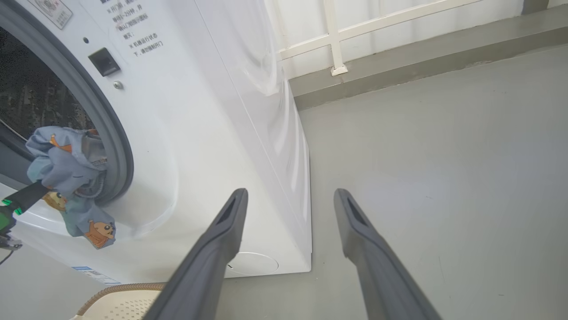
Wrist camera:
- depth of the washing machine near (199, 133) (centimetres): 23
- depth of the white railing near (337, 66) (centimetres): 96
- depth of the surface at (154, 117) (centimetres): 24
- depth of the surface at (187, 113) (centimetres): 22
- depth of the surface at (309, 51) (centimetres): 98
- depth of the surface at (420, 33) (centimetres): 95
